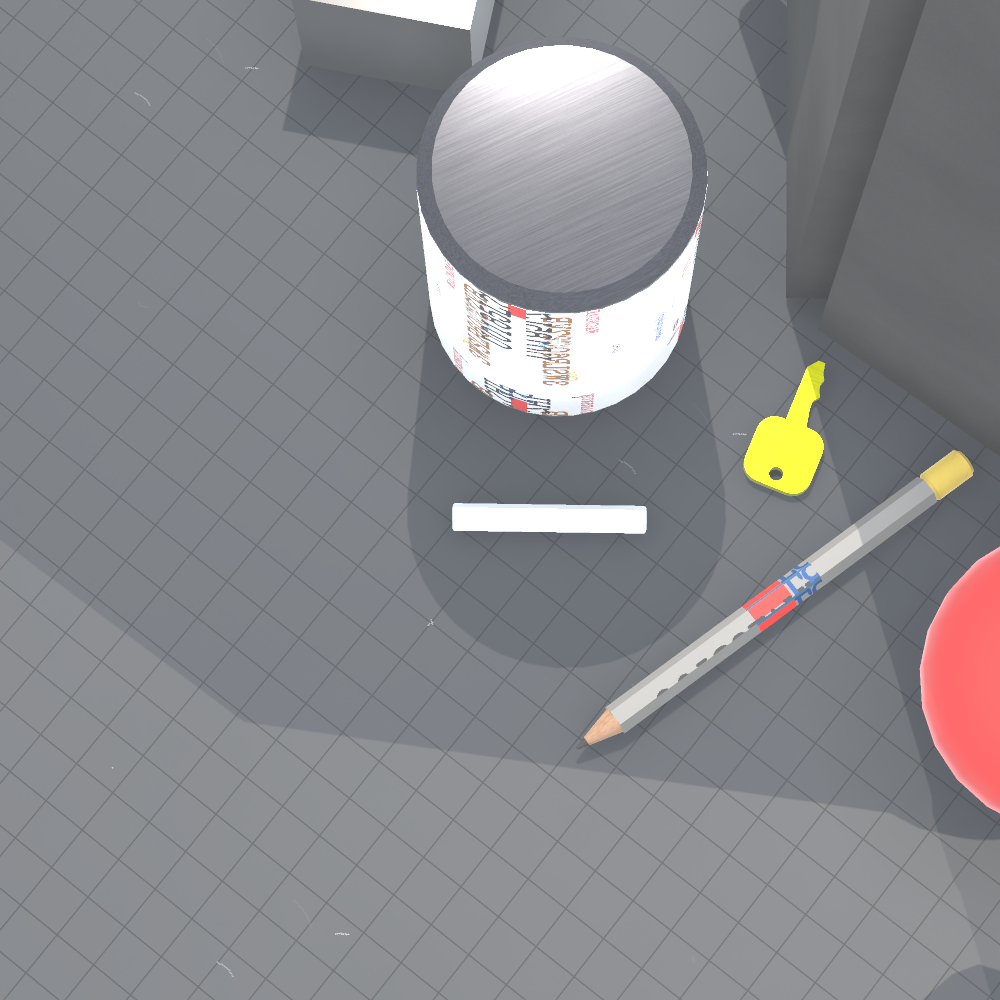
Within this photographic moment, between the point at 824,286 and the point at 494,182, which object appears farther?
the point at 824,286

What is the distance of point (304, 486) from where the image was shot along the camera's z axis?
834 mm

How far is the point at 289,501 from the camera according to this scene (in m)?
0.83

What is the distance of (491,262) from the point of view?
733mm

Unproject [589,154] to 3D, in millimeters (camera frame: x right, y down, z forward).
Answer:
(23, -87, 739)

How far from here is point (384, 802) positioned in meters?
0.81

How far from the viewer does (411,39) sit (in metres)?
0.83

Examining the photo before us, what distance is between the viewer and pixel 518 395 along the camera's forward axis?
32.20 inches

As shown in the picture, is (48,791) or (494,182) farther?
(48,791)

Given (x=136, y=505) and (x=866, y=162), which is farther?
(x=136, y=505)

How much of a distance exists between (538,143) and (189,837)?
0.22 metres

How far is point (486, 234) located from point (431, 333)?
0.11m

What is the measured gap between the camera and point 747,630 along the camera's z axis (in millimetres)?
814

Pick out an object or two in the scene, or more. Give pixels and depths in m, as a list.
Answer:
- pencil [780,597]: 0.816 m
- key [788,442]: 0.832 m

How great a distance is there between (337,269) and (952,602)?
8.10 inches

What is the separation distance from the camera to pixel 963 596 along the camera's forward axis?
76.9 centimetres

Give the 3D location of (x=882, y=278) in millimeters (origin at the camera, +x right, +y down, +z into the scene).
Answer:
(101, -58, 770)

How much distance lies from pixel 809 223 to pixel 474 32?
0.12 meters
